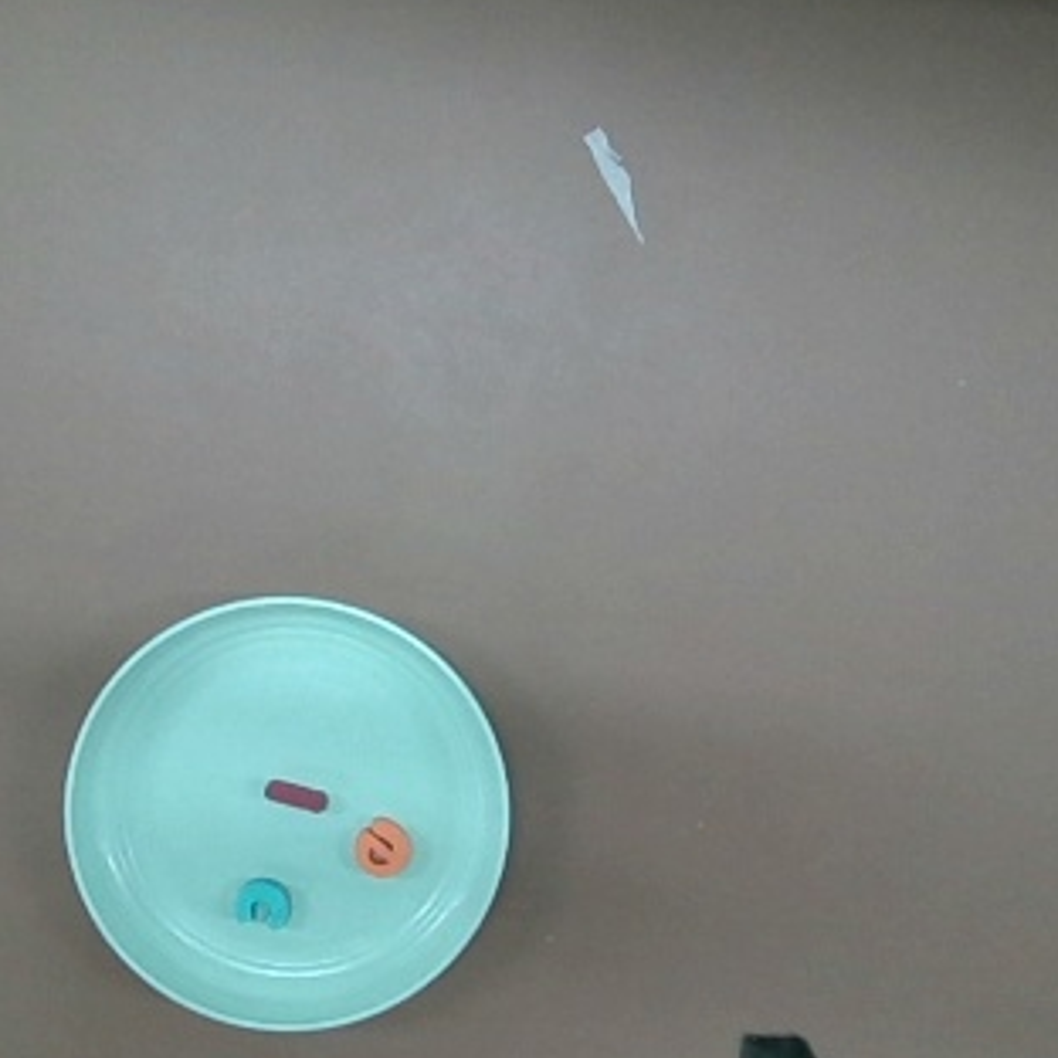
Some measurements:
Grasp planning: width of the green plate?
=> 19.7 cm.
